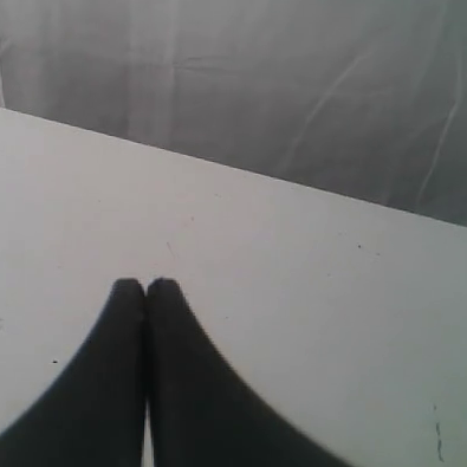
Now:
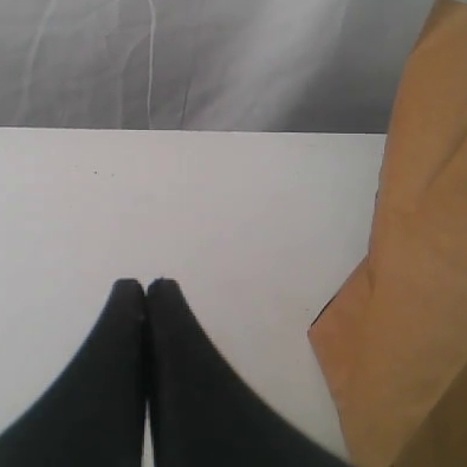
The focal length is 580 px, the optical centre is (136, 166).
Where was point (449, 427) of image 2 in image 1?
out of view
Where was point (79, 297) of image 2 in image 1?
[327, 375]
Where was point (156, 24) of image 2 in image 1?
[457, 110]
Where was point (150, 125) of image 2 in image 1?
[417, 212]
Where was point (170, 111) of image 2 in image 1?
[446, 203]
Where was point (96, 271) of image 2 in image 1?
[348, 353]
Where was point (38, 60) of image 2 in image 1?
[315, 122]
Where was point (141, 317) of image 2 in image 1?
on the gripper
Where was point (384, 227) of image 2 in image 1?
out of view
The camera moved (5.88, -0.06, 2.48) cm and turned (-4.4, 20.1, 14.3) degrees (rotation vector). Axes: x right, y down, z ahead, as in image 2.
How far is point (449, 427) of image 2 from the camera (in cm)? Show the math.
Same point in image 1: out of view, so can't triangulate
Estimated depth ≈ 31.0 cm
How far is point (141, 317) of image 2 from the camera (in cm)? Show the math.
Same point in image 1: it moves with the camera, so can't triangulate
Estimated depth ≈ 9.7 cm
